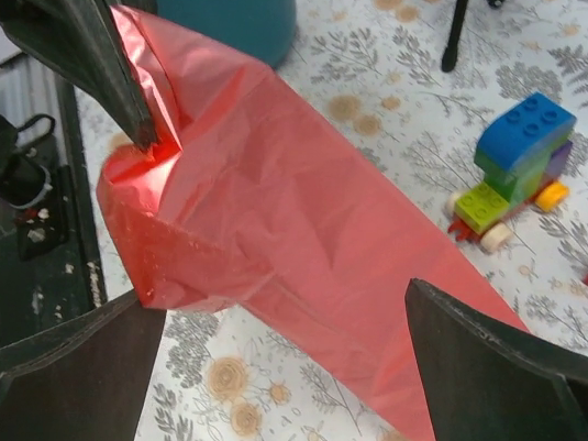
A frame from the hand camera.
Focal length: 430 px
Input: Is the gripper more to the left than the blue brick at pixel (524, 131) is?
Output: Yes.
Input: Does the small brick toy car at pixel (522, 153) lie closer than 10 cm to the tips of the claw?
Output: No.
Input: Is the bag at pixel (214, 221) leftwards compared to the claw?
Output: Yes.
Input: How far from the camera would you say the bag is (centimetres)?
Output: Approx. 12.6 cm.
